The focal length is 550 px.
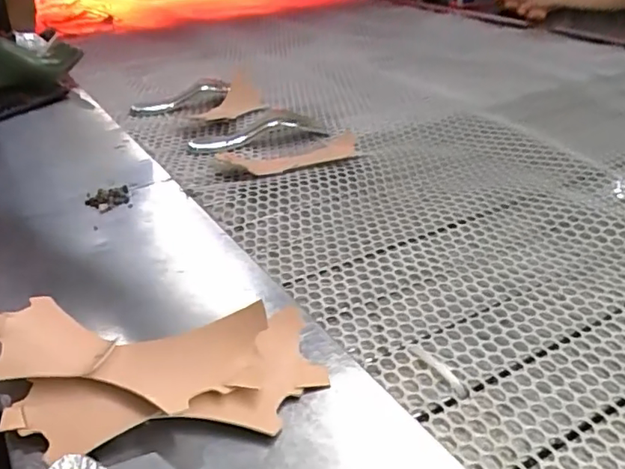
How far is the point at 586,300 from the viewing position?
54.2 cm

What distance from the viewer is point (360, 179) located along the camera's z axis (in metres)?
0.757

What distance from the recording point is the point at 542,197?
72.7 cm

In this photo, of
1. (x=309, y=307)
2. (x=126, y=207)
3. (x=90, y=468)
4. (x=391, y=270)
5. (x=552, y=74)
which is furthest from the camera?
(x=552, y=74)

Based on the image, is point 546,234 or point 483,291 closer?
point 483,291

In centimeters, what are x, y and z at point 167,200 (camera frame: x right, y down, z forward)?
(-17.8, -4.2, 66.7)

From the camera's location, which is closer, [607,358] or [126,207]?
[607,358]

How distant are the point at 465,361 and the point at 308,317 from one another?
13.8 centimetres

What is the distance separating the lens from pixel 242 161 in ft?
2.567

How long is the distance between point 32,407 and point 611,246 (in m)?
0.581

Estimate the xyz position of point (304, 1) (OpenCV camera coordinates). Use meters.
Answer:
(-0.035, -0.933, 2.225)

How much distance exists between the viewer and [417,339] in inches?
19.42

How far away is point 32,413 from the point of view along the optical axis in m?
0.371

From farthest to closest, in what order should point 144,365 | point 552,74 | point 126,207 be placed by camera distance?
1. point 552,74
2. point 126,207
3. point 144,365

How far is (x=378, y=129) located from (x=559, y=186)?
321mm

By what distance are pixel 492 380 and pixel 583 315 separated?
131 millimetres

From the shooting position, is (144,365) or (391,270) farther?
(391,270)

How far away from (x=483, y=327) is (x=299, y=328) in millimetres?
171

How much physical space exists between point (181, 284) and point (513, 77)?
899mm

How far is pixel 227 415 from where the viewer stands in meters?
0.371

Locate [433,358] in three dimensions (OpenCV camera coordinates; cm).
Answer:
(10.0, 10.4, 47.2)

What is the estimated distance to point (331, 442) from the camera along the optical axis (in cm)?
36.9

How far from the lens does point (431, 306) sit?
1.749ft
